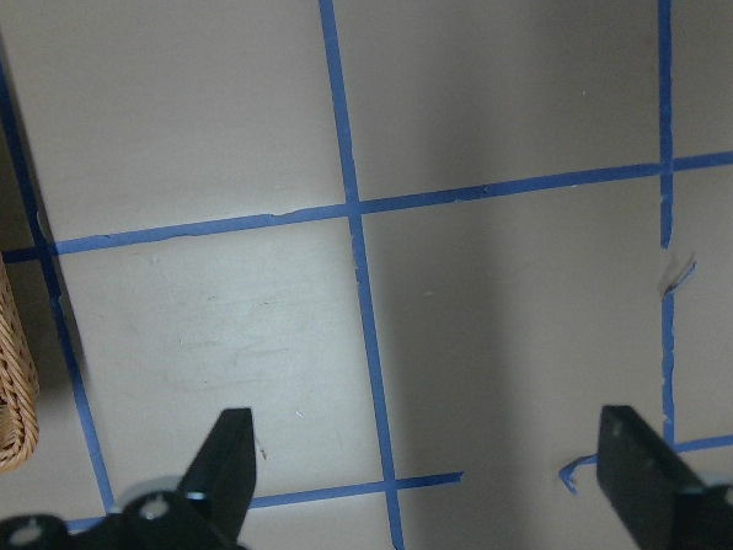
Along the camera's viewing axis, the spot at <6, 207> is 43.2 cm out.
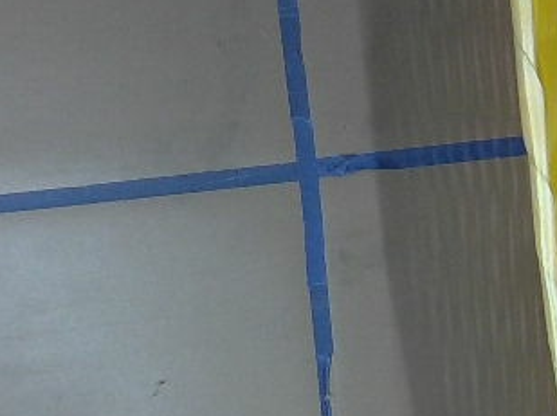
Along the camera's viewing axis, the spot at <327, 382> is 45.2 cm out.
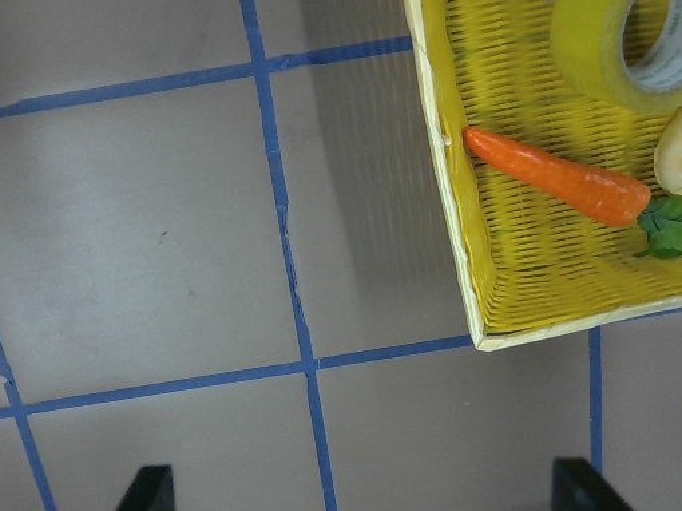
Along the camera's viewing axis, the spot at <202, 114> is 44.4 cm out.
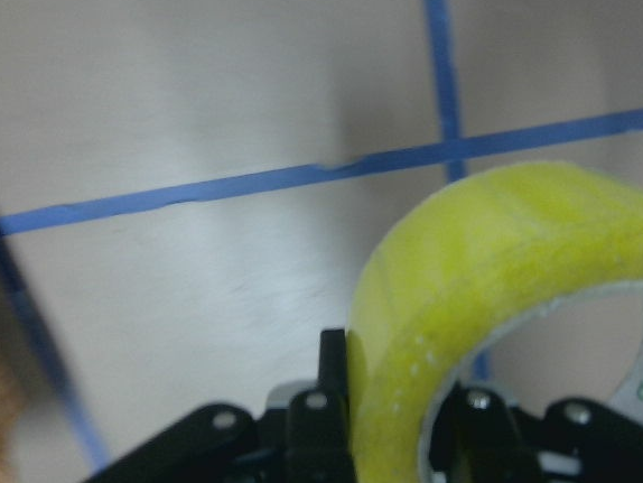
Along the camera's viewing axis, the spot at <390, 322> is 11.3 cm out.
